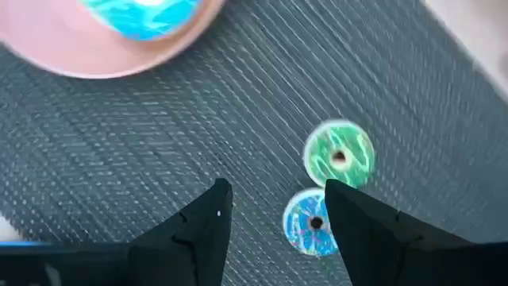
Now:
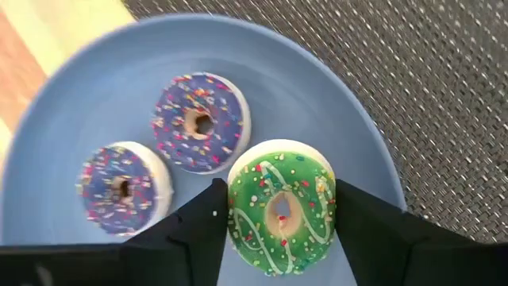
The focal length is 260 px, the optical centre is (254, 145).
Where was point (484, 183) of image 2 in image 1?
out of view
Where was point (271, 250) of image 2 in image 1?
out of view
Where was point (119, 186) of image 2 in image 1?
out of view
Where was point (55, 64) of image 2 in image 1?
out of view
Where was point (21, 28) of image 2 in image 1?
out of view
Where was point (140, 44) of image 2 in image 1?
out of view
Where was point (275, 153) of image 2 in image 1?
out of view
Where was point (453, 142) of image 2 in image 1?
out of view
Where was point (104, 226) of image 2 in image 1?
out of view
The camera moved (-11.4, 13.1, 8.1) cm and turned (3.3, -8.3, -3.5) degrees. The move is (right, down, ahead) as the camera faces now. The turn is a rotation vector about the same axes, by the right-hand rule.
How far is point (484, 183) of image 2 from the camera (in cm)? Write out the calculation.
In image 1: out of view, so can't triangulate
Estimated depth ≈ 11.4 cm
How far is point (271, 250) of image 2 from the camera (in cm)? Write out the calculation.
In image 1: out of view, so can't triangulate
Estimated depth ≈ 9.8 cm
